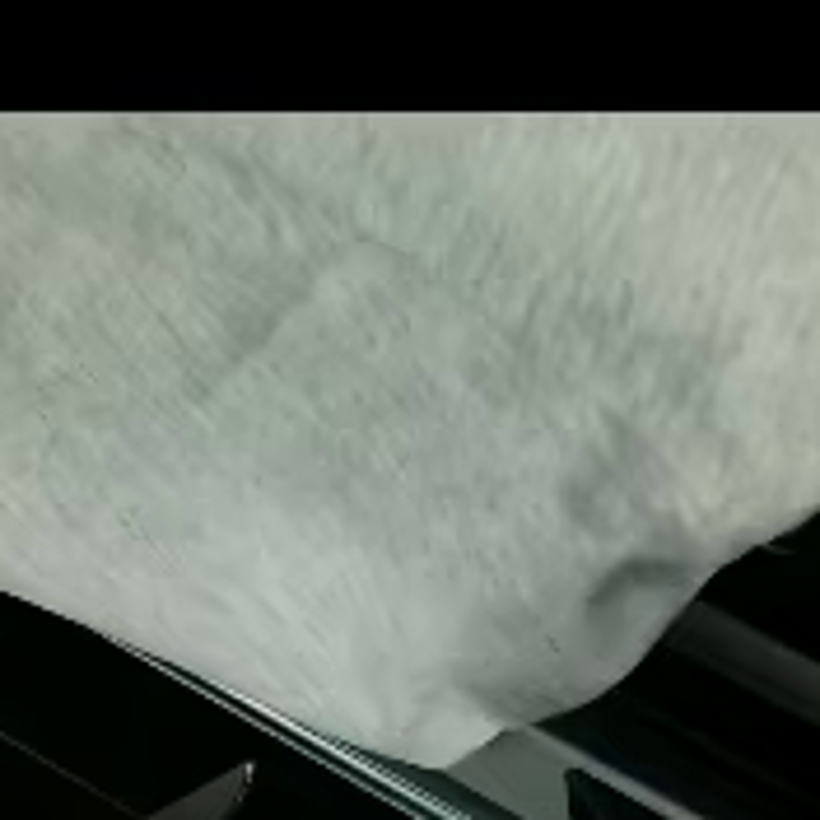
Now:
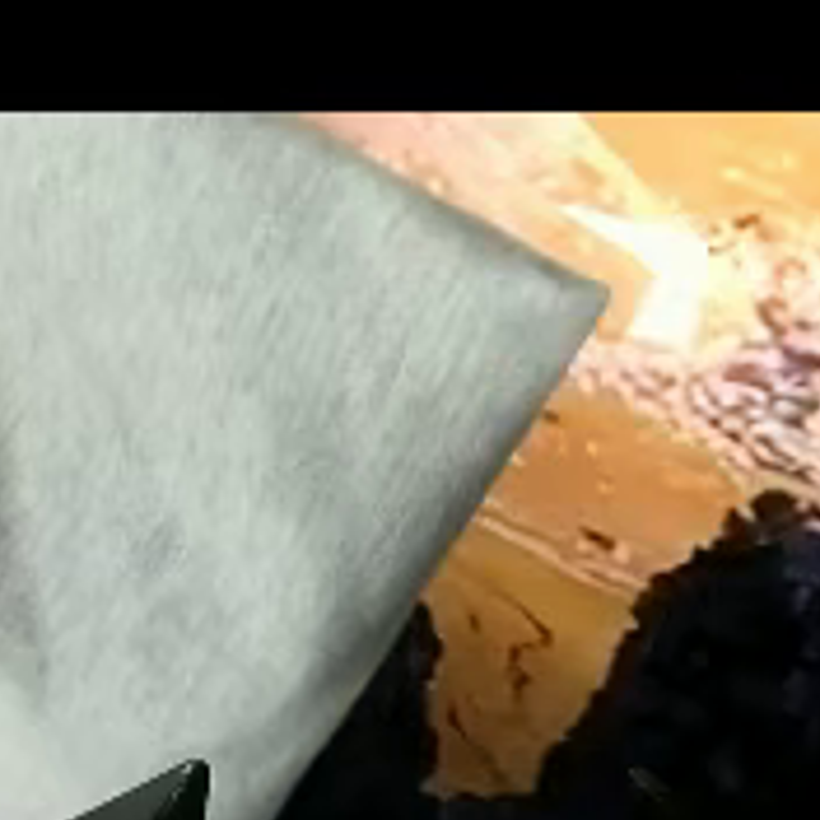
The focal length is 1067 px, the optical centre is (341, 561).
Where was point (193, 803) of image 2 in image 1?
on the gripper
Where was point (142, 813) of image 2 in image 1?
on the gripper
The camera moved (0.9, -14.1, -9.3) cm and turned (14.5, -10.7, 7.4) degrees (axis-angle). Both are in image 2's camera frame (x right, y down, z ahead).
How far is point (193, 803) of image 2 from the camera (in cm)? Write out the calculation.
Same point in image 1: it moves with the camera, so can't triangulate
Depth by eye ~ 15.8 cm
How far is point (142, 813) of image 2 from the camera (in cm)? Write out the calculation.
Same point in image 1: it moves with the camera, so can't triangulate
Depth by eye ~ 14.0 cm
